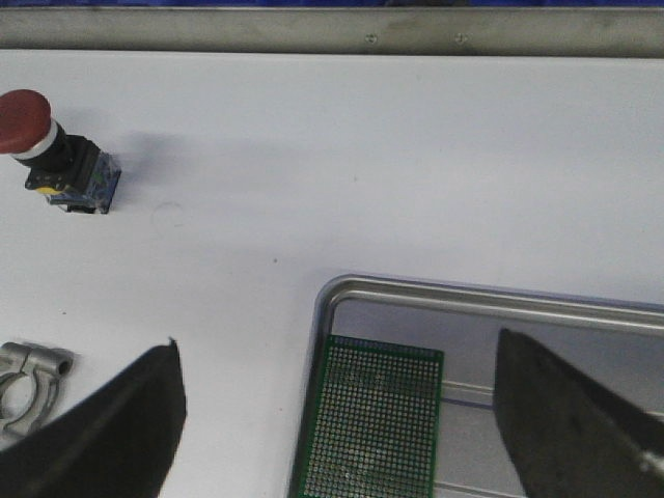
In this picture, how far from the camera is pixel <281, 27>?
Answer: 33.1 centimeters.
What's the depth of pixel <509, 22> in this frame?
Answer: 30.1 centimeters.
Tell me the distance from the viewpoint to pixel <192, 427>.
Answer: 25.8 centimeters.
